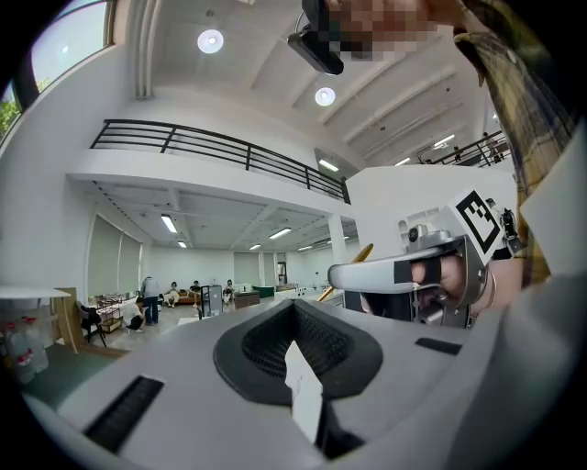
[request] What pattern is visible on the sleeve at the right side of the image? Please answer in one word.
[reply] Plaid
[request] I want to know how far pixel <326, 195> is from the camera. [feet] Return JSON.
[reply] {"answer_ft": 13.5}
[request] How far off is the balcony railing near <219, 146> from whoever took this picture? [feet] Return JSON.
[reply] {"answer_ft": 7.6}
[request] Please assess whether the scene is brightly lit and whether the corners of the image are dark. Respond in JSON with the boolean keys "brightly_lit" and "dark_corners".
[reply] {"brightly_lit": true, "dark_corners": true}
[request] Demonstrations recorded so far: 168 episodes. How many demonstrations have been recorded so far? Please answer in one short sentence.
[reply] A total of 168 episodes have been recorded so far.
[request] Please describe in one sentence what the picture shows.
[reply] The picture shows a wide-angle view of a large white room with a railed upper level, several people in the background, and a hand at the right holding a device that bears a black-and-white square marker.
[request] Pixel <183, 126> or pixel <231, 277>, which one's closer? Return JSON.
[reply] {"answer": "pixel <183, 126>"}
